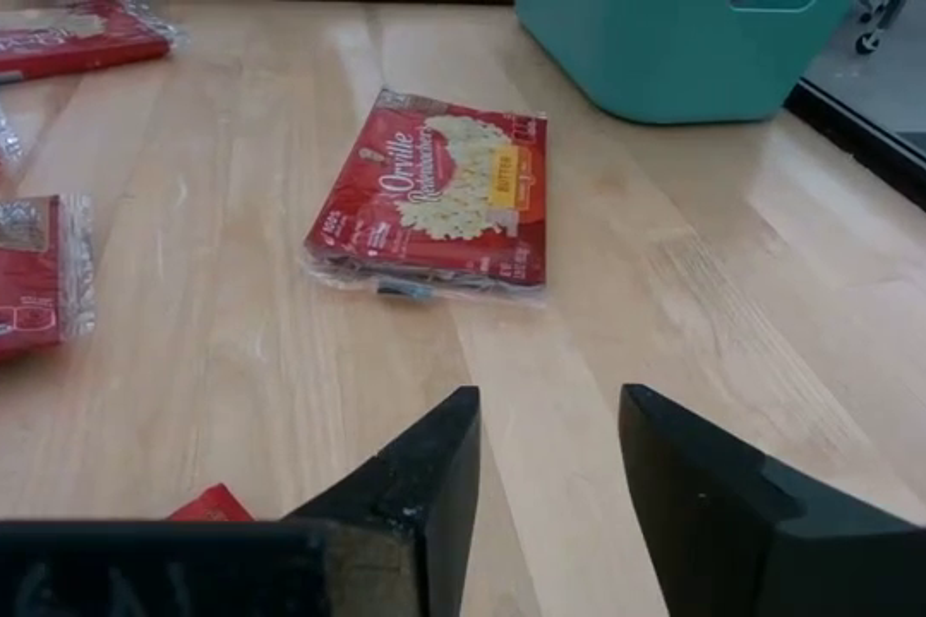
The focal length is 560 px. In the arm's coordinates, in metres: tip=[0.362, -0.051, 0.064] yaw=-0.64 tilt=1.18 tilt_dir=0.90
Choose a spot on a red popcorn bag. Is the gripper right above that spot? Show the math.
Red popcorn bag: at (429, 228)
Where the gripper would land: (510, 565)
Error right in the picture ≈ -0.036 m
Error up in the picture ≈ 0.144 m
Picture right, in the arm's axes = (cos(yaw), sin(yaw)) = (cos(-0.64), sin(-0.64)) = (0.802, -0.597)
Picture up, in the arm's axes = (-sin(yaw), cos(yaw)) = (0.597, 0.802)
Move = error right · picture right + error up · picture up = -0.036 · (0.802, -0.597) + 0.144 · (0.597, 0.802) = (0.057, 0.137) m
New position = tip + move = (0.362, -0.051) + (0.057, 0.137) = (0.419, 0.086) m
Length of the move = √(0.057² + 0.137²) = 0.148 m
Lined up (within 0.02 m)? 0.148 ≥ 0.02, so no
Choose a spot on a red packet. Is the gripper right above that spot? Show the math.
Red packet: at (215, 506)
Where the gripper would land: (510, 565)
Error right in the picture ≈ -0.085 m
Error up in the picture ≈ 0.008 m
Picture right, in the arm's axes = (cos(yaw), sin(yaw)) = (cos(-0.64), sin(-0.64)) = (0.802, -0.597)
Picture up, in the arm's axes = (-sin(yaw), cos(yaw)) = (0.597, 0.802)
Move = error right · picture right + error up · picture up = -0.085 · (0.802, -0.597) + 0.008 · (0.597, 0.802) = (-0.063, 0.057) m
New position = tip + move = (0.362, -0.051) + (-0.063, 0.057) = (0.299, 0.006) m
Length of the move = √((-0.063)² + 0.057²) = 0.085 m
Lined up (within 0.02 m)? 0.085 ≥ 0.02, so no
